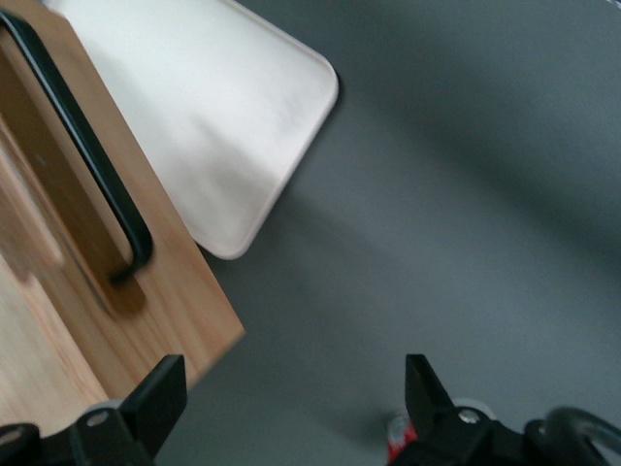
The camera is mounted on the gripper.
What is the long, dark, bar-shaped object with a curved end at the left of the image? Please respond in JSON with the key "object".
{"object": "handle"}

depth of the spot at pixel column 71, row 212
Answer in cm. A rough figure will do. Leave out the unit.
21

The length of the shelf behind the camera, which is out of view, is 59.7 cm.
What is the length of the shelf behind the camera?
The shelf behind the camera is 59.7 cm long.

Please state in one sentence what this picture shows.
The picture shows a wooden object with a black handle beside a white, tray-like item on a grey surface, with black gripper parts along the bottom edge.

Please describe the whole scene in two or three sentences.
A light brown wooden object with a dark handle occupies the left side of the view, partly covering a white, flat item with rounded corners. Both are seen against a plain grey surface, much of which is empty. Two black gripper fingers enter from the bottom, and a small red and white item is partly visible near the right-hand one.

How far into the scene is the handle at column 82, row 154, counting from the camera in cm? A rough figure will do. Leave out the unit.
20

